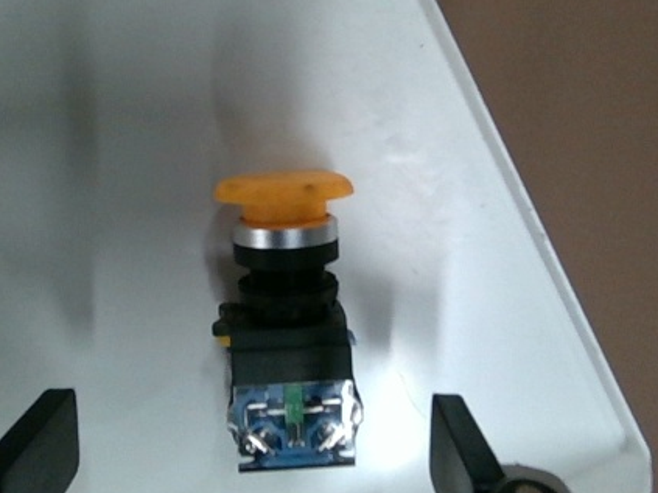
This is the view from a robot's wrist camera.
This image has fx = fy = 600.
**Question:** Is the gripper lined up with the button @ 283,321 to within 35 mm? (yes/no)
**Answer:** Yes.

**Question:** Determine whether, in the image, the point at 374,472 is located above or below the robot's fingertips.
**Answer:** Below.

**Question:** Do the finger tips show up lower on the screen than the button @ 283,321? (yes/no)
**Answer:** Yes.

